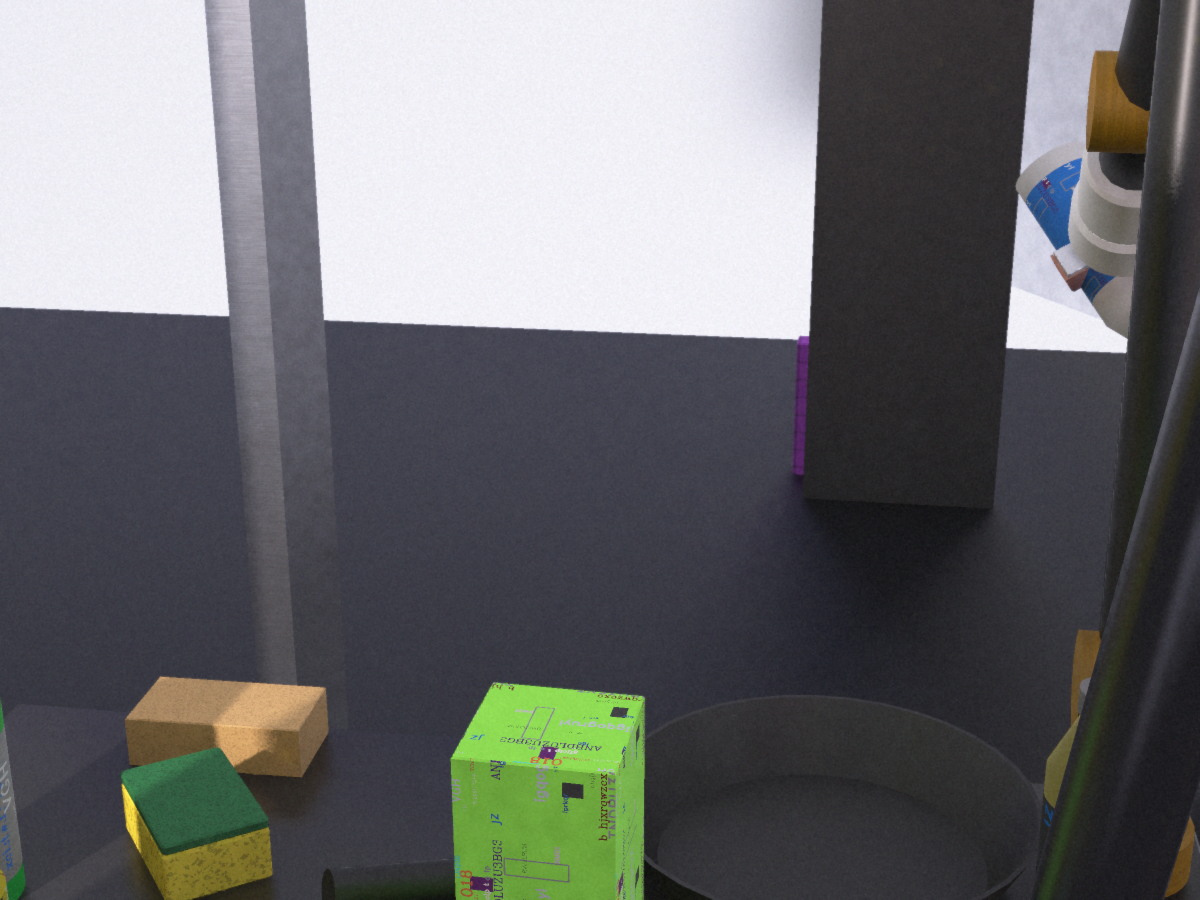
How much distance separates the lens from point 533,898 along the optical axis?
70.6 centimetres

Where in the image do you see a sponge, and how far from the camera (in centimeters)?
(196, 825), 93.6 centimeters

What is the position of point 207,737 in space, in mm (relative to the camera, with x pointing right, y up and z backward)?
(-244, -179, -1057)

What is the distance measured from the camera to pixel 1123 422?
2.896ft

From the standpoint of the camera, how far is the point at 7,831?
0.922 meters

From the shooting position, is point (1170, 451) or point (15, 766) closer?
point (1170, 451)

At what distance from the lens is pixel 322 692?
1093 millimetres

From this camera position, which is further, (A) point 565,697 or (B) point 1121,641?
(A) point 565,697

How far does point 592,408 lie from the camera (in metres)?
4.702

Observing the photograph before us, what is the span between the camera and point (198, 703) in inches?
42.47

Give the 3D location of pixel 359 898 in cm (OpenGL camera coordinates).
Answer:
(-11.7, -21.9, -82.7)

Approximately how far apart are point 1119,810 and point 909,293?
332.1 cm

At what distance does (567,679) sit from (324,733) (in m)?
2.096

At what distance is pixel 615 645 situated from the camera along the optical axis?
10.870 ft

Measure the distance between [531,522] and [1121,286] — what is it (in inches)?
109.76

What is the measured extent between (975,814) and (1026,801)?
4.5 cm

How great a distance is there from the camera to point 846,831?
0.991 m

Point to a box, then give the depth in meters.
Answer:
[230,724], 1.053 meters

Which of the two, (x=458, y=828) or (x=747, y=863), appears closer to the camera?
(x=458, y=828)
